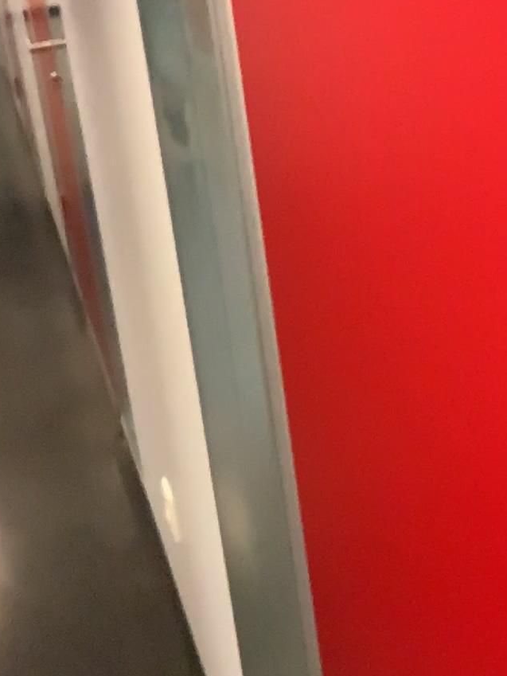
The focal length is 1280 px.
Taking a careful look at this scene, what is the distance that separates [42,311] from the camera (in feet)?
15.6

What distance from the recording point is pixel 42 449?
3501mm

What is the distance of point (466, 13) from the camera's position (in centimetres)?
48

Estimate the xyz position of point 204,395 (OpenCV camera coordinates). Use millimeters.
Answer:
(-62, 71, 1614)

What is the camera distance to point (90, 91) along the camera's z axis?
190cm

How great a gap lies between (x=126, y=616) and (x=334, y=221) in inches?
79.2

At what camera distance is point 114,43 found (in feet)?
5.47

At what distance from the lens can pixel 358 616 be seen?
0.90 m

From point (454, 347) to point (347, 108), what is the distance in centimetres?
15

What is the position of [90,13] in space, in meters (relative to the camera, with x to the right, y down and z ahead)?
(-0.21, -0.42, 1.66)

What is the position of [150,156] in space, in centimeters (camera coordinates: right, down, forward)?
(-14, -25, 178)

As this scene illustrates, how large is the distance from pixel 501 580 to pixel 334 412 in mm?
276

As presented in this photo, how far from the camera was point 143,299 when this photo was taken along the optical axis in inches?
84.1

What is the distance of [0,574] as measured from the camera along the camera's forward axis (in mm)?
2865

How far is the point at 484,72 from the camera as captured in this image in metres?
0.47
